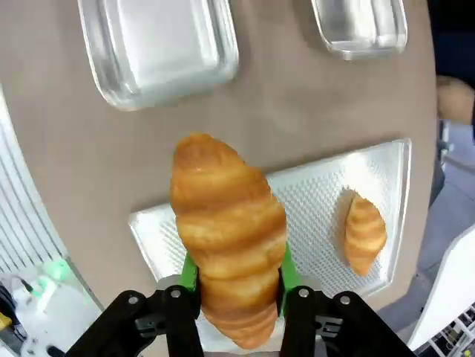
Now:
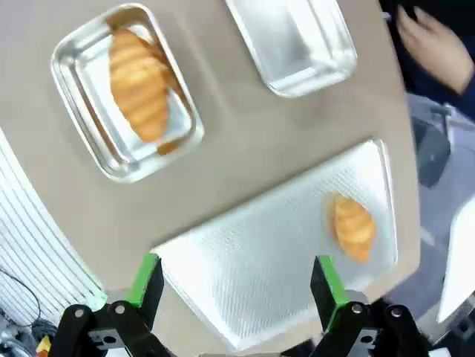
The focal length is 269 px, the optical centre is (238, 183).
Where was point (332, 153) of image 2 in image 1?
[361, 142]
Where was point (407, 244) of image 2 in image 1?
[405, 263]
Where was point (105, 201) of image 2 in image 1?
[86, 137]
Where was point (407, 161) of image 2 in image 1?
[427, 173]
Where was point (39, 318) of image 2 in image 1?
out of view
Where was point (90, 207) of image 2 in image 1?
[65, 142]
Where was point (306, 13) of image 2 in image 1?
out of view
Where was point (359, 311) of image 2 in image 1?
on the gripper
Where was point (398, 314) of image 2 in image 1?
on the gripper
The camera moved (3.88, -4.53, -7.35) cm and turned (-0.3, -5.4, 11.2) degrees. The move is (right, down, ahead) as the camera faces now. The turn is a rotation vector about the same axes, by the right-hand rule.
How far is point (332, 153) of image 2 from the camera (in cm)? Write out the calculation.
In image 1: (361, 142)
Lens distortion: too large to triangulate
Depth by eye ≈ 39.0 cm
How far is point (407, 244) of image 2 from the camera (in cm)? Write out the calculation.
In image 1: (405, 263)
Lens distortion: too large to triangulate
Depth by eye ≈ 50.4 cm
